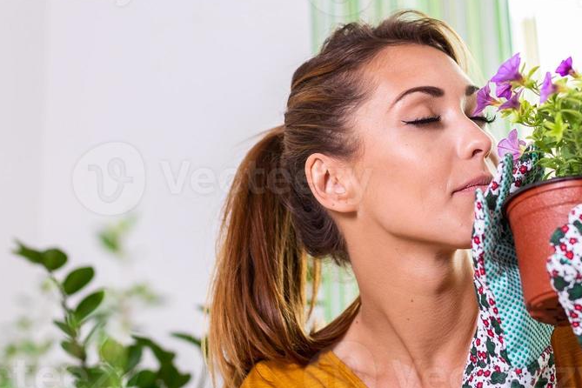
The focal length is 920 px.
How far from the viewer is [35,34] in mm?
2373

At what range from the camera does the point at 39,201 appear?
2328 mm

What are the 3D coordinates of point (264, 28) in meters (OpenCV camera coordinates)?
(-0.06, -0.39, 2.18)

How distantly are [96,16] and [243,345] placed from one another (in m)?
1.32

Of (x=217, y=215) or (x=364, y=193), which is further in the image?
(x=217, y=215)

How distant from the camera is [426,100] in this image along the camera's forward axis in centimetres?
123

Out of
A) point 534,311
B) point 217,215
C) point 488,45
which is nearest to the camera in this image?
point 534,311

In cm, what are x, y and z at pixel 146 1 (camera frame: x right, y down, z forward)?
(-36, -48, 237)

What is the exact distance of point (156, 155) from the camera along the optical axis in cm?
226

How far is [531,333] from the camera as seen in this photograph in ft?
2.78

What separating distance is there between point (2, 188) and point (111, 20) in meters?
0.52

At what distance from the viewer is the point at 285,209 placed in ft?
4.83

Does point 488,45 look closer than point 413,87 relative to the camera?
No

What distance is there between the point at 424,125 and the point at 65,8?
149cm

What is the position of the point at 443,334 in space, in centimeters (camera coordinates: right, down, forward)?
(21, 19, 125)

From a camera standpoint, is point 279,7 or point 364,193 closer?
point 364,193

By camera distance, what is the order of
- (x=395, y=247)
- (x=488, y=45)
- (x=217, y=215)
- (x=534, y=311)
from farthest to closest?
(x=217, y=215)
(x=488, y=45)
(x=395, y=247)
(x=534, y=311)

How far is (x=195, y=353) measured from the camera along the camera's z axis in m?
2.08

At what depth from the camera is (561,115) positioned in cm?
78

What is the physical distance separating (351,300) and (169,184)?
0.61 m

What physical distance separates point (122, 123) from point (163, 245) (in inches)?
13.3

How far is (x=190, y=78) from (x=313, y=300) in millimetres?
960

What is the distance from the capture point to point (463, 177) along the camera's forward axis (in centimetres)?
114
